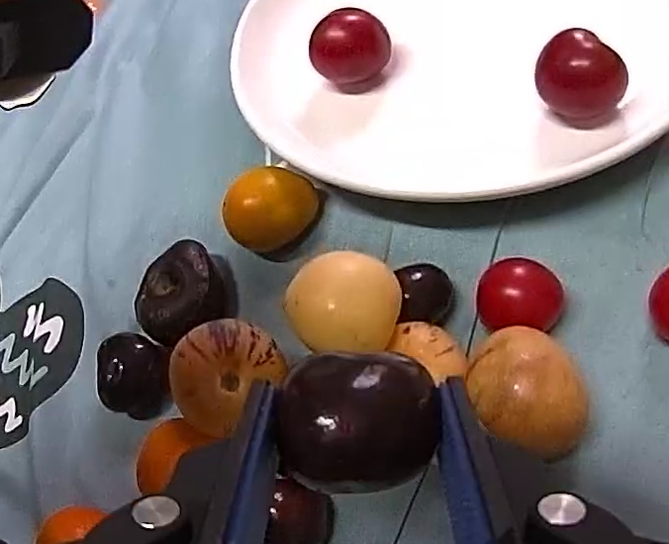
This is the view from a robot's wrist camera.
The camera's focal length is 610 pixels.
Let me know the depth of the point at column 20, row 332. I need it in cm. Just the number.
30.5
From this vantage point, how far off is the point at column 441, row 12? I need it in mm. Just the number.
313
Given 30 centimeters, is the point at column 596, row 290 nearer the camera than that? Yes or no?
Yes.
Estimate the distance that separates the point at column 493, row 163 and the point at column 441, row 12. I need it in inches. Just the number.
4.5
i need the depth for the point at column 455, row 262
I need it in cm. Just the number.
24.4
